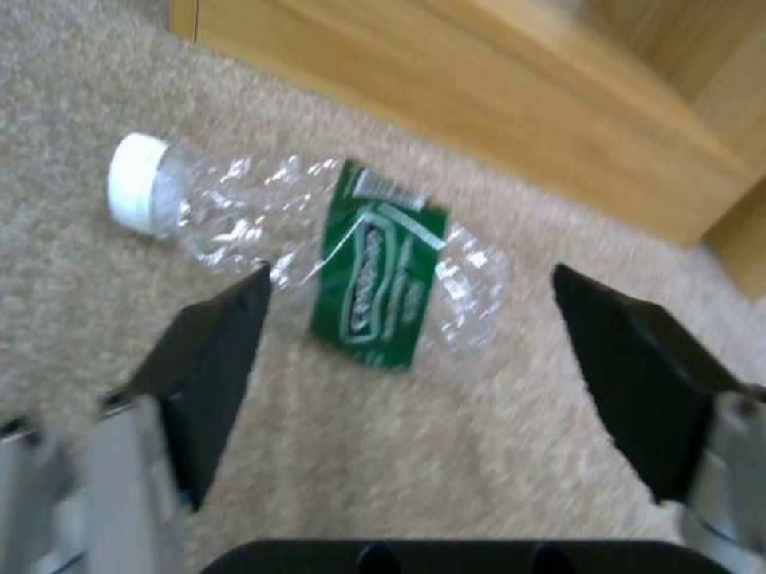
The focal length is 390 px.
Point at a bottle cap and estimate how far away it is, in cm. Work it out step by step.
Location: (140, 152)
Opposite edges: (108, 176), (153, 185)
Apparent span = √((153 - 108)² + (185 - 176)²) = 46 px
Physical span ≈ 1.7 cm
Distance from the camera = focal length × physical span / apparent span = 390 × 1.7 / 46 = 14.4 cm
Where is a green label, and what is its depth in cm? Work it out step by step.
Location: (384, 233)
Opposite edges: (323, 252), (431, 281)
Apparent span = √((431 - 323)² + (281 - 252)²) = 112 px
Physical span ≈ 4.6 cm
Distance from the camera = focal length × physical span / apparent span = 390 × 4.6 / 112 = 16.0 cm
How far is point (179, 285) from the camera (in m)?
0.17
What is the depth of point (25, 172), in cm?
16.7
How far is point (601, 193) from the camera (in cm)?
39.1
